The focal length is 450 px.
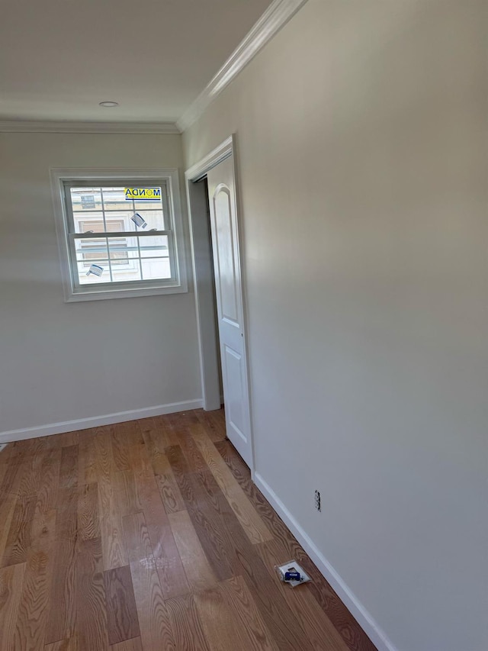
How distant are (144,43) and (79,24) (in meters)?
0.34

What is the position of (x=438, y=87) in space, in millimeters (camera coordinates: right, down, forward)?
(507, -619, 1158)

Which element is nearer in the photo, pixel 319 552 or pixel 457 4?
pixel 457 4

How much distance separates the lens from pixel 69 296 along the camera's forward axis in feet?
12.4

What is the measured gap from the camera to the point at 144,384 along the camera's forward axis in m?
4.12

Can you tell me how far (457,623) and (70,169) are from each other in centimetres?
379

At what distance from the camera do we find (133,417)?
4121mm

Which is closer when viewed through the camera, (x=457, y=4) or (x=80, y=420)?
(x=457, y=4)

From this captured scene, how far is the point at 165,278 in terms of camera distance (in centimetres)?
412

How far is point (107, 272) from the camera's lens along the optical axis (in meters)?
3.93

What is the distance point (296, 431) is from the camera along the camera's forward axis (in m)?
2.27

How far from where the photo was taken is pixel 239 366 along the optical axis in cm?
311

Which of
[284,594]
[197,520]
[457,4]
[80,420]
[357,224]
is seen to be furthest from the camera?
[80,420]

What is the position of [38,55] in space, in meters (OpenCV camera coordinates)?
(-1.05, -1.38, 2.28)

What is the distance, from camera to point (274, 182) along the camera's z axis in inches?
86.2

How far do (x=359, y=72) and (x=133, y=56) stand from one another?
1.45 m

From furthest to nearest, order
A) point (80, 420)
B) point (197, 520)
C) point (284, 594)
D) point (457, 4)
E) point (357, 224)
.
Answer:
point (80, 420) > point (197, 520) > point (284, 594) > point (357, 224) > point (457, 4)

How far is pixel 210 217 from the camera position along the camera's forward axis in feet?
12.1

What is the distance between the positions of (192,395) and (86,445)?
42.1 inches

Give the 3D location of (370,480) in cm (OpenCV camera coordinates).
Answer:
(47, 58, 167)

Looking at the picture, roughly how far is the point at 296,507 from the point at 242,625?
0.64 metres

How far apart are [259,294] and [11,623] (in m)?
1.94

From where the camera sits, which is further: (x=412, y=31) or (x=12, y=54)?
(x=12, y=54)
